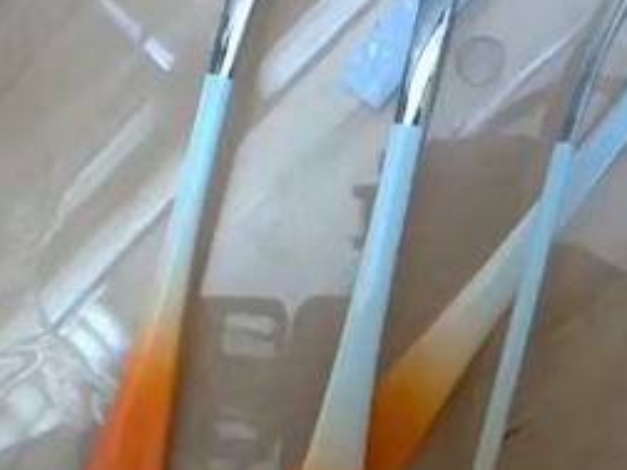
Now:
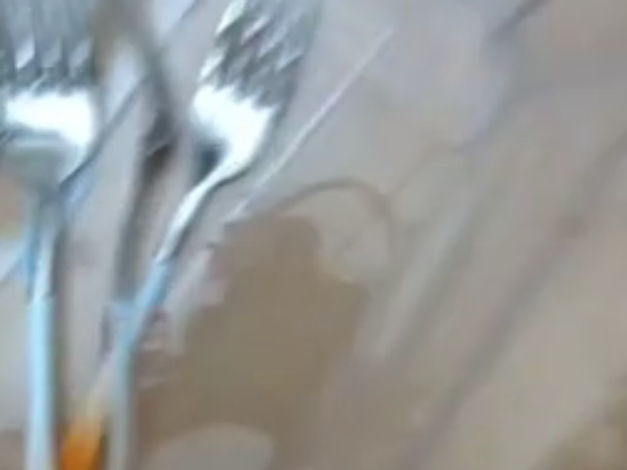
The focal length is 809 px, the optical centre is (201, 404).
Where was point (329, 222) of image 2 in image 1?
out of view
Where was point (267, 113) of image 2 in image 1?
out of view
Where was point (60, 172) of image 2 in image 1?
out of view
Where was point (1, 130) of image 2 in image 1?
out of view
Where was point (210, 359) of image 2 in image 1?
out of view
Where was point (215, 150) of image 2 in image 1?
out of view
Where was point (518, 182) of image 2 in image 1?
out of view
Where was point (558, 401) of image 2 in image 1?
out of view
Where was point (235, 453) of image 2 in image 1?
out of view
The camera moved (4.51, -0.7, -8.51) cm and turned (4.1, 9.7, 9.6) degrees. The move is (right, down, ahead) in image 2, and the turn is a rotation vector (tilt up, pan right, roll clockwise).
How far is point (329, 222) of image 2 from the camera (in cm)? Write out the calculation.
In image 1: out of view, so can't triangulate
Depth by eye ≈ 21.2 cm
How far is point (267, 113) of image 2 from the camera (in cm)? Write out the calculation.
In image 1: out of view, so can't triangulate
Depth by eye ≈ 20.8 cm
